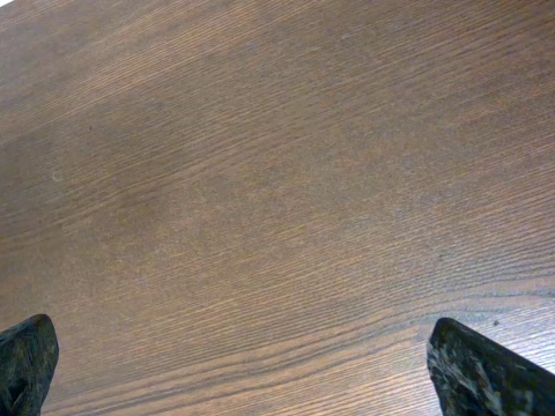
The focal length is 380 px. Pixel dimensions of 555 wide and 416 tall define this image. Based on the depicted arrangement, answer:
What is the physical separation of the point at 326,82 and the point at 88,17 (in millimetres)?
236

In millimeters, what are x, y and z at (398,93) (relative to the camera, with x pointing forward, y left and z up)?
(302, -93, 90)

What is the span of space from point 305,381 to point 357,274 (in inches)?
3.41

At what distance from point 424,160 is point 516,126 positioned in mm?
69

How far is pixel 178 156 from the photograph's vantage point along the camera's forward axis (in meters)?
0.310

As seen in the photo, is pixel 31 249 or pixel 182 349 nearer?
pixel 182 349

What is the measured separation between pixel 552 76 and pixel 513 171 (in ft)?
0.255

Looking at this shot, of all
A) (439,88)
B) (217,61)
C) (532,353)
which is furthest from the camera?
(217,61)

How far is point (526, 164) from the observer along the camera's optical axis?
0.286m

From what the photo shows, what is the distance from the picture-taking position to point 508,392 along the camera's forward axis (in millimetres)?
72

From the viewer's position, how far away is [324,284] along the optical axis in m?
0.284

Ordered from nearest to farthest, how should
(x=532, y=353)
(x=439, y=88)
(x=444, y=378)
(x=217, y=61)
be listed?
(x=444, y=378) → (x=532, y=353) → (x=439, y=88) → (x=217, y=61)

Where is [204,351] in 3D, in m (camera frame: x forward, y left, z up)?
(0.284, 0.057, -0.110)

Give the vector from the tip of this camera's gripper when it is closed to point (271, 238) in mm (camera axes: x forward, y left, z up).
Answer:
(198, -4, 11)

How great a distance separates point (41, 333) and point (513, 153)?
31.3 centimetres

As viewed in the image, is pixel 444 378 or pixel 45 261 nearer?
pixel 444 378

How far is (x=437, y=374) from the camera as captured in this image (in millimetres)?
96

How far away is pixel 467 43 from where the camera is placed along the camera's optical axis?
30.3cm

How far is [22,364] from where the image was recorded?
0.250 ft

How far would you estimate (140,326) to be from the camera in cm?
29.1

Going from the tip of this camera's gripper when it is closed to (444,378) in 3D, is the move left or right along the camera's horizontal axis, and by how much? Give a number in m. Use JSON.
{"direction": "right", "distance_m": 0.049}

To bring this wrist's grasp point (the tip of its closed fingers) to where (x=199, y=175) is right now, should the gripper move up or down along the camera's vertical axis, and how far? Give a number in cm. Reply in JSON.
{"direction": "up", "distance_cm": 6.2}

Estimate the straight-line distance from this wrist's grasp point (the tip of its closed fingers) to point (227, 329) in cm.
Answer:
20.2

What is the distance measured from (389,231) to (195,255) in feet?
0.489

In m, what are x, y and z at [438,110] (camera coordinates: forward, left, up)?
(0.297, -0.122, 0.075)

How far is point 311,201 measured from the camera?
0.295m

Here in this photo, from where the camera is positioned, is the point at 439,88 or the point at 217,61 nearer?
the point at 439,88
